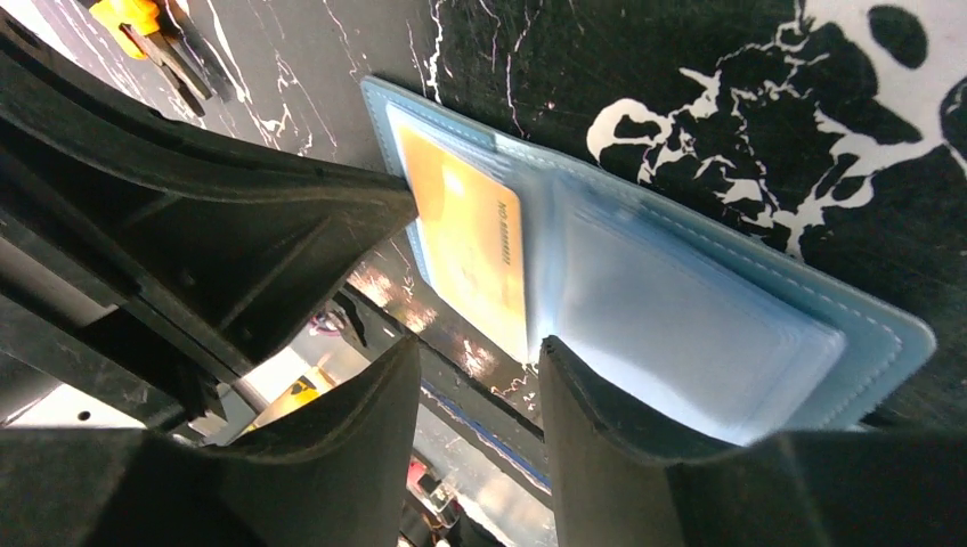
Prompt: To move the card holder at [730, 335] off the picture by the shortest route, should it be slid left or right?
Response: Right.

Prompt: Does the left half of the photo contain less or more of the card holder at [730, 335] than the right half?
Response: Less.

